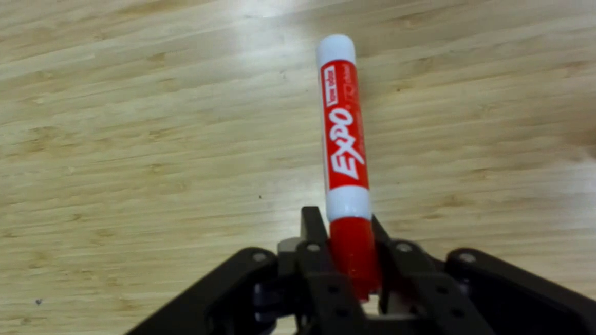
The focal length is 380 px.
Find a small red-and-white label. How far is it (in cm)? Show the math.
Position in the image: (342, 116)
Opposite edges: (324, 126), (362, 123)
Size in pixels = sqrt((362 - 324)^2 + (126 - 123)^2) = 38 px
Physical size: about 1.6 cm
Depth = focal length * physical size / size in pixels = 380 * 1.6 / 38 = 16.0 cm
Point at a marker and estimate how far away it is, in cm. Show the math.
Position in the image: (345, 158)
Opposite edges: (324, 170), (366, 165)
Size in pixels = sqrt((366 - 324)^2 + (170 - 165)^2) = 42 px
Physical size: about 1.7 cm
Depth = focal length * physical size / size in pixels = 380 * 1.7 / 42 = 15.4 cm
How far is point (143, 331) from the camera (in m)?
0.09
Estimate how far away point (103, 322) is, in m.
0.36
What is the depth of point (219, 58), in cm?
23.9
